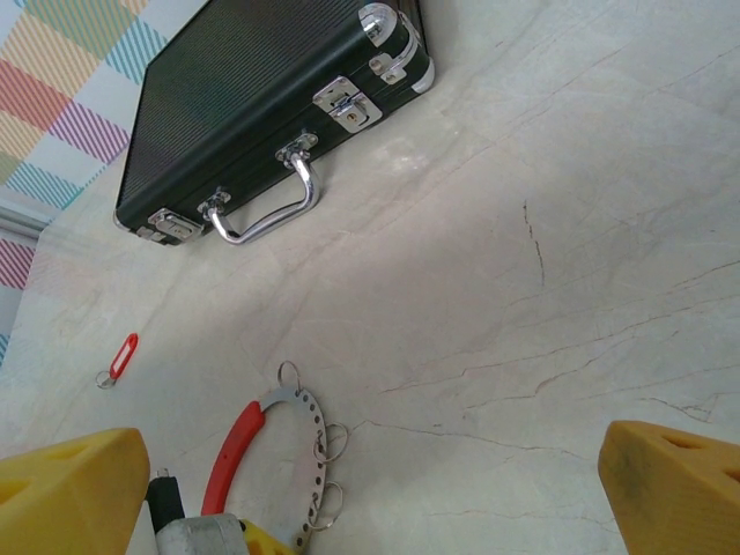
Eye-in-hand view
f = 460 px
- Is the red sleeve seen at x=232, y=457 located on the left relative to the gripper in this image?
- Yes.
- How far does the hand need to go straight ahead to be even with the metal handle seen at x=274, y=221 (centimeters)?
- 25.5 cm.
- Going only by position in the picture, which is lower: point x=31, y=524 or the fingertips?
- Point x=31, y=524.
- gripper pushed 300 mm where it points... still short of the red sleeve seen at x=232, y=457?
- No.
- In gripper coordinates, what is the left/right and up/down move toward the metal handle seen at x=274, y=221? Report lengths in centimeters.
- Left by 7.0 cm / down by 3.9 cm.
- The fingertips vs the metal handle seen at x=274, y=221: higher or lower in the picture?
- Lower.
